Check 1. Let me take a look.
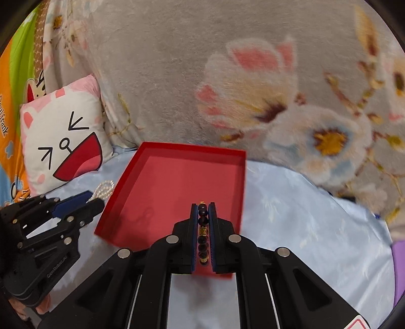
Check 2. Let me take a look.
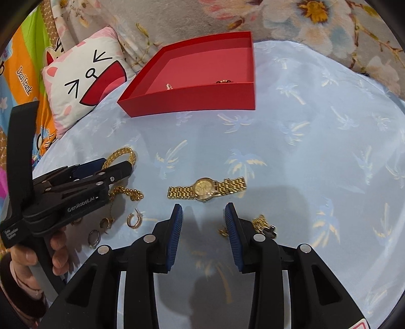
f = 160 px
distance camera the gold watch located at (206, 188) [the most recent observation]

14.3 cm or so.

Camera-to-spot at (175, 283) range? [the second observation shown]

About 10.2 cm from the camera.

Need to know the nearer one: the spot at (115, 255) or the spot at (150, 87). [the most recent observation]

I'd say the spot at (115, 255).

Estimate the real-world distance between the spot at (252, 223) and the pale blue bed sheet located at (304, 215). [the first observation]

They're about 10.4 cm apart.

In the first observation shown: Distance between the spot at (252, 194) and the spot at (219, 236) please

Roughly 23.2 cm in a straight line.

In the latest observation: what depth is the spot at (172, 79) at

Around 30.3 cm.

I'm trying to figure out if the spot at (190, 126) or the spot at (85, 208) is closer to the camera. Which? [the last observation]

The spot at (85, 208), I think.

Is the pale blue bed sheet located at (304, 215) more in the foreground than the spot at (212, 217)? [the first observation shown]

No

